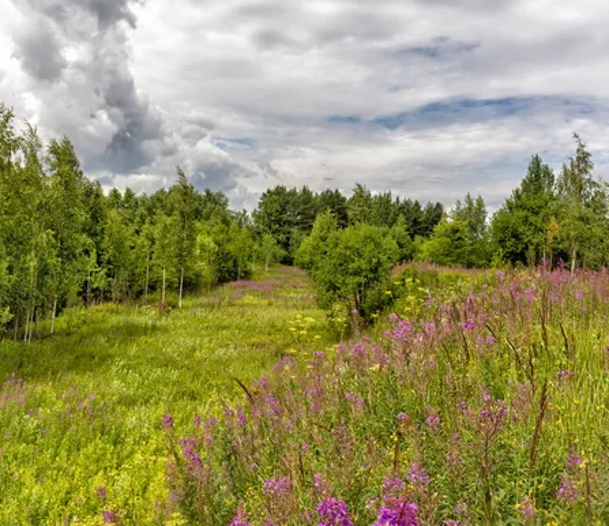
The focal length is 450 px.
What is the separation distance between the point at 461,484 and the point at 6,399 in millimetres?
10381

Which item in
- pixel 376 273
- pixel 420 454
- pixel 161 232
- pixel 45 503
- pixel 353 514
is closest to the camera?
pixel 353 514

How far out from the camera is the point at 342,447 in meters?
2.11

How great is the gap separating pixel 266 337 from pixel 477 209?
60229 mm

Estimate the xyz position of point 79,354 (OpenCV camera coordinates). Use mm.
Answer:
(-7067, 2927, 14570)

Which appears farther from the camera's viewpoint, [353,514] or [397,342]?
[397,342]

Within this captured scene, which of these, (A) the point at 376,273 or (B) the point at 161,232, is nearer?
(A) the point at 376,273

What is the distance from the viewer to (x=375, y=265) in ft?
52.7

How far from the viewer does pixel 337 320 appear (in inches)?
641

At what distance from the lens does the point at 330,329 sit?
1747 centimetres

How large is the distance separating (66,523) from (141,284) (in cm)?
2846

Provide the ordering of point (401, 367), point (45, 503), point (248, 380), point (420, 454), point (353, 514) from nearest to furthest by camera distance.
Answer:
1. point (353, 514)
2. point (420, 454)
3. point (401, 367)
4. point (45, 503)
5. point (248, 380)

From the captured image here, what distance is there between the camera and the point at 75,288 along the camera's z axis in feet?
65.9

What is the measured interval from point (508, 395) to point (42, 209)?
18397 mm

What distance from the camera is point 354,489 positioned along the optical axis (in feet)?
6.45

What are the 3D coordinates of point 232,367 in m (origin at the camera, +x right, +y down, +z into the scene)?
(-2.09, 3.08, 13.25)

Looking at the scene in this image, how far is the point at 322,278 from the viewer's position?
16.8m

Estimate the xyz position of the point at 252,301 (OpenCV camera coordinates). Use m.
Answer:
(-3.35, 2.60, 29.78)

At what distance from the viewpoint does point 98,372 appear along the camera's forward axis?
12728 mm

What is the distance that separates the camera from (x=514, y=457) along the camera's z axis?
8.78 feet

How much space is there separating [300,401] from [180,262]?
23878 mm

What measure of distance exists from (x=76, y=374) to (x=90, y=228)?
1966 centimetres

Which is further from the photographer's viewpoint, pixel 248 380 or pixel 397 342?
pixel 248 380
